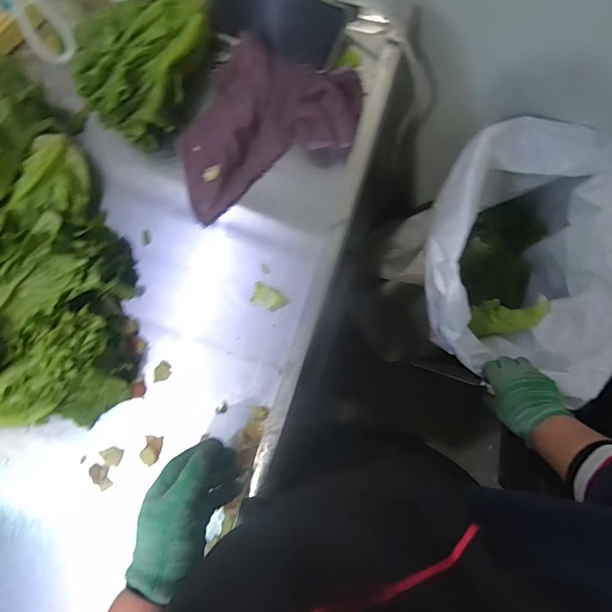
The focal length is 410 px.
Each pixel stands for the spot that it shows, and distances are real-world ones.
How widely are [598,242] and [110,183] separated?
4.076 ft

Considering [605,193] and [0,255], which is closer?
[0,255]

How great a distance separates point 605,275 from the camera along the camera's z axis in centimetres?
57.9

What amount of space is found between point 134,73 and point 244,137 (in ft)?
0.438

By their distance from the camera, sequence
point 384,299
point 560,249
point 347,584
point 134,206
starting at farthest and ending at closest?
point 134,206
point 384,299
point 560,249
point 347,584

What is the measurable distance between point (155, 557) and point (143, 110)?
0.443 meters

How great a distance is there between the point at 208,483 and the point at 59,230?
0.982ft

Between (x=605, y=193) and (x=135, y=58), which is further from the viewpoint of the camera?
(x=605, y=193)

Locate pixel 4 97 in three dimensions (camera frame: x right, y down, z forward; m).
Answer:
(-0.332, -0.230, 0.446)

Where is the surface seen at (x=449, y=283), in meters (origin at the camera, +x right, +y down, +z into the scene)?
(0.203, -0.032, 0.580)

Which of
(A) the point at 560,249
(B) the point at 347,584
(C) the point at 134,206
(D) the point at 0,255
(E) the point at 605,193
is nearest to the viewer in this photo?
(B) the point at 347,584

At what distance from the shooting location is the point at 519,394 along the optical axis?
537 mm

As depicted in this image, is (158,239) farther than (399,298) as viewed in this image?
Yes

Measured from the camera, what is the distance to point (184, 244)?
4.693 feet

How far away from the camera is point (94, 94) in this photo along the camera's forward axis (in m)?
0.441

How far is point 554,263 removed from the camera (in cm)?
72.0

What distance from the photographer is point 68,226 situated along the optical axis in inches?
16.54

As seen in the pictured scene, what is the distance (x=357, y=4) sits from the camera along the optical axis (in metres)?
0.474

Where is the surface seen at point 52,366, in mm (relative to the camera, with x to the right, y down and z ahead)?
(-264, 62, 418)

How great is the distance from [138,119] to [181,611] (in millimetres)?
454

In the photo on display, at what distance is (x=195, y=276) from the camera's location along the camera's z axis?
57.12 inches

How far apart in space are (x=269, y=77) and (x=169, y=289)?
1.079 metres

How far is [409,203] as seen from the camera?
38.75 inches
